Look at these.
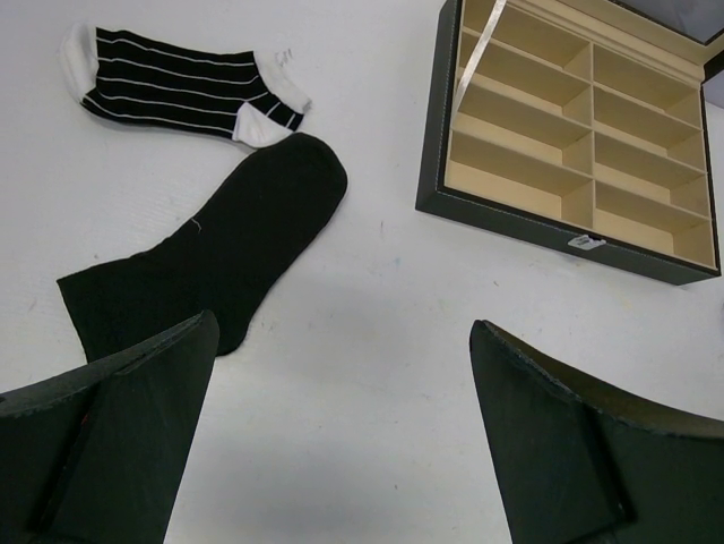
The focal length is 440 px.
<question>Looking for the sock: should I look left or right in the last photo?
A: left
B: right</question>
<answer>A: left</answer>
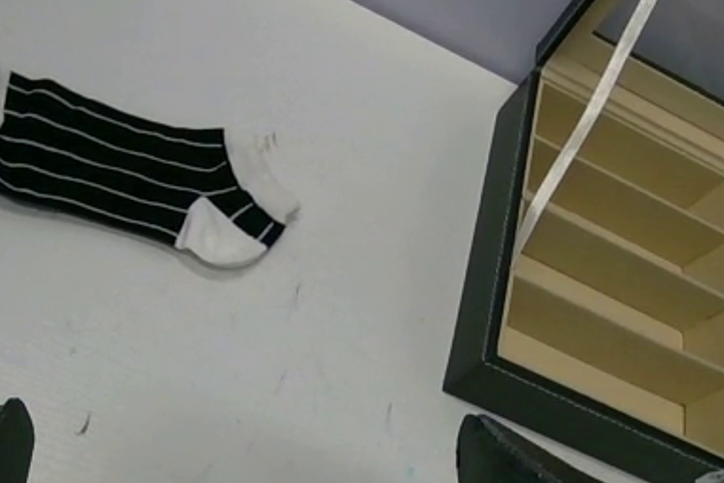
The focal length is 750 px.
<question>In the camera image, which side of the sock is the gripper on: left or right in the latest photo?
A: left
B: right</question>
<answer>B: right</answer>
